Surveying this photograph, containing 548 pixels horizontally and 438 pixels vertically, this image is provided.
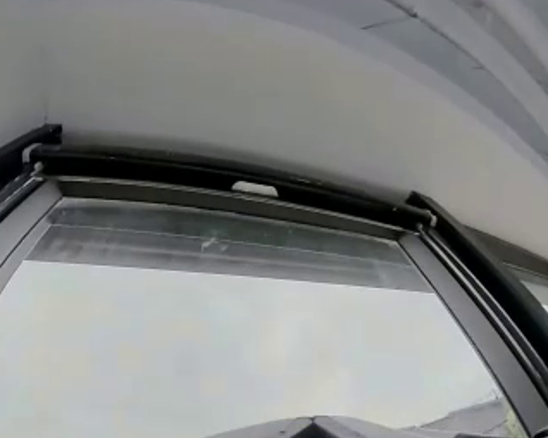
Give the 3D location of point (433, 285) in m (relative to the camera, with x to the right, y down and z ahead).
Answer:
(0.343, 0.129, 0.484)

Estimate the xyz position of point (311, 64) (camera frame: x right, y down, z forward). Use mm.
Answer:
(64, -306, 501)

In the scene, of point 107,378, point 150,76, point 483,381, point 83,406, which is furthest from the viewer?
point 150,76

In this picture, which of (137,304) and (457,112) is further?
(457,112)

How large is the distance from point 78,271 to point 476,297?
66.7 centimetres

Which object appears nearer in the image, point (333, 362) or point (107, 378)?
point (107, 378)

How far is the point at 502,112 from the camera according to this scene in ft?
2.53

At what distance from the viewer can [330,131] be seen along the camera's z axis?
1.882ft

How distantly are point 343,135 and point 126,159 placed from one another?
0.43 metres

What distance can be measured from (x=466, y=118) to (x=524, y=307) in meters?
0.49

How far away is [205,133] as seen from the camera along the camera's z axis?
547 millimetres

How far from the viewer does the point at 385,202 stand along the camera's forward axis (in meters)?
0.52

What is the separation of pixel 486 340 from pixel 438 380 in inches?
4.78

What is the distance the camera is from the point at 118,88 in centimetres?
47.6

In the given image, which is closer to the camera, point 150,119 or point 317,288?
point 317,288

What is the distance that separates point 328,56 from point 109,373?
24.47 inches

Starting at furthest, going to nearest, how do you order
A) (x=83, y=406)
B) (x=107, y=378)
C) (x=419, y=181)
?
(x=419, y=181), (x=107, y=378), (x=83, y=406)

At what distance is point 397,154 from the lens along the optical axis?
2.007ft

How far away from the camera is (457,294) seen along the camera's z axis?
0.42 metres

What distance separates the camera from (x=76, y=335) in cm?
26.9

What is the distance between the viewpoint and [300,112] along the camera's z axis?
21.54 inches

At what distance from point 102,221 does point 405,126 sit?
0.66 meters

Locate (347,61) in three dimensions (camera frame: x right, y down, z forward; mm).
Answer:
(134, -323, 500)
